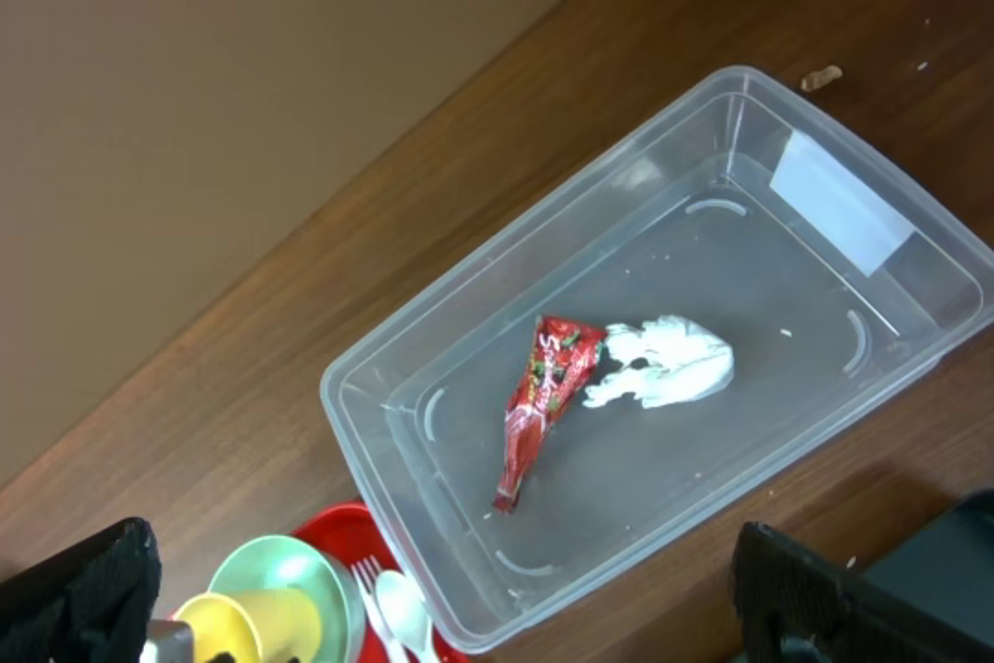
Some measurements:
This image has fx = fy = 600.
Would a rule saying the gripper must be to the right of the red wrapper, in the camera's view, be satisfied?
no
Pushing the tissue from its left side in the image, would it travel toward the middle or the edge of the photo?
the edge
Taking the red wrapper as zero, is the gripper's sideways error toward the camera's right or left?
left
